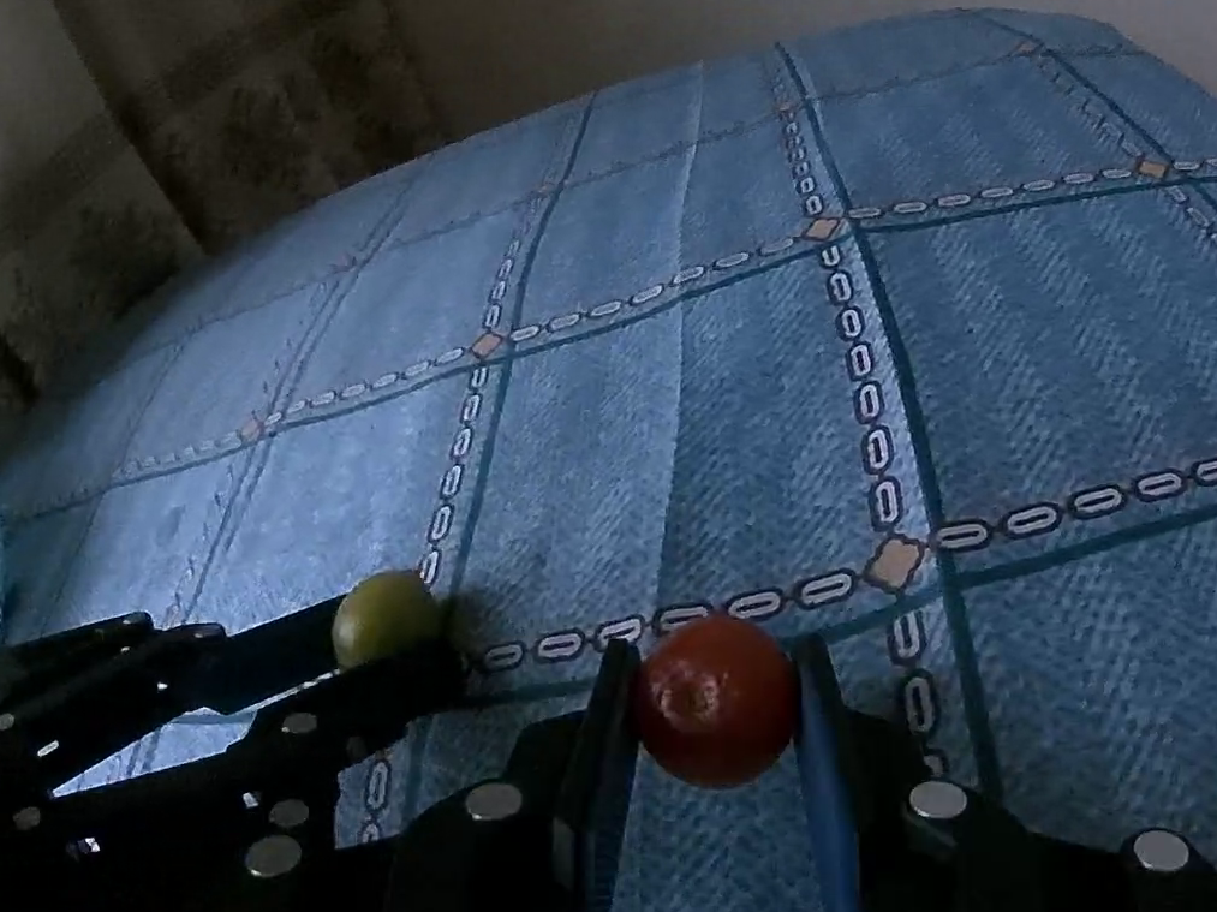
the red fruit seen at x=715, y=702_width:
27 mm
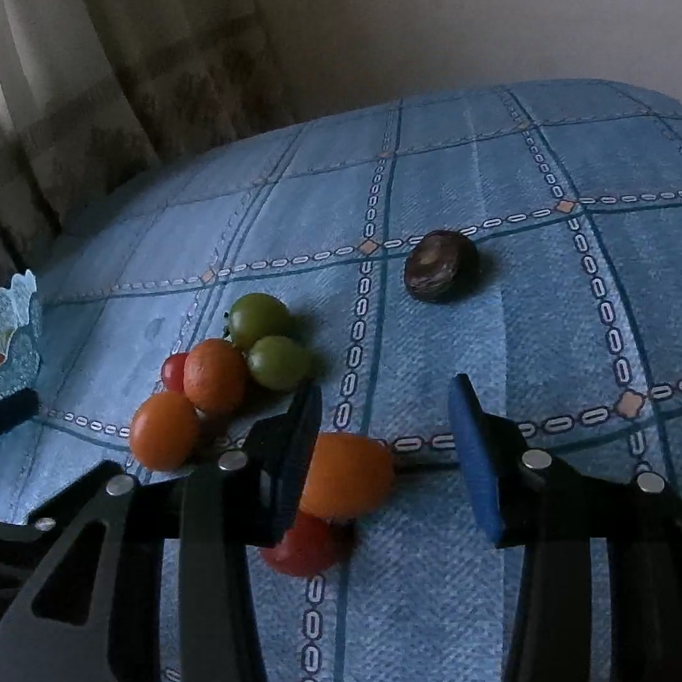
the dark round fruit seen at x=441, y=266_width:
39 mm
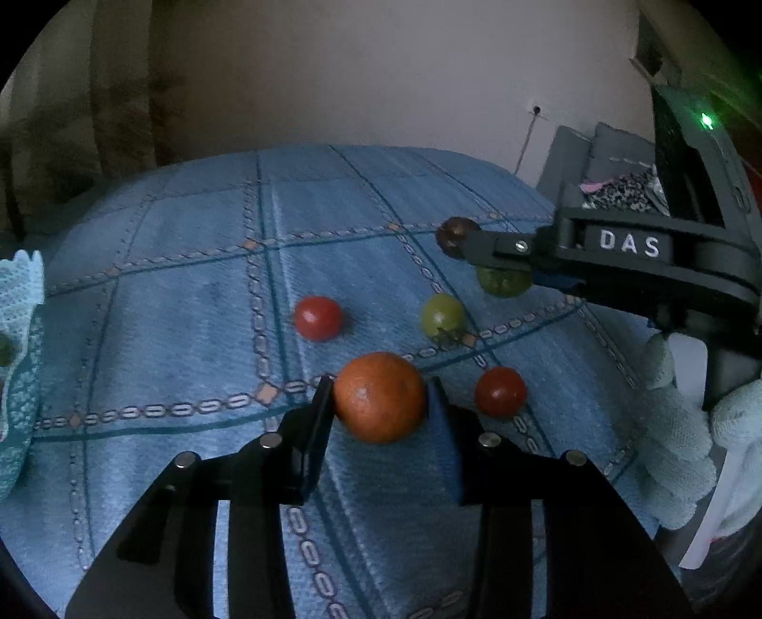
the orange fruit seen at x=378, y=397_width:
36 mm
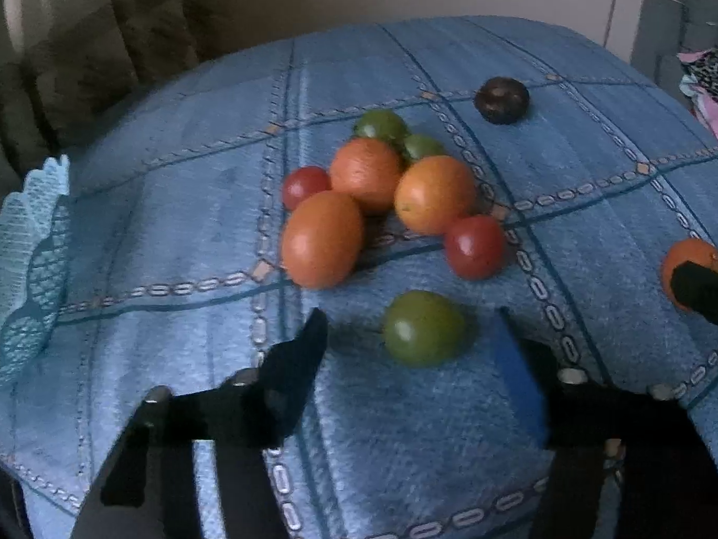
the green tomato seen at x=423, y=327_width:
32 mm
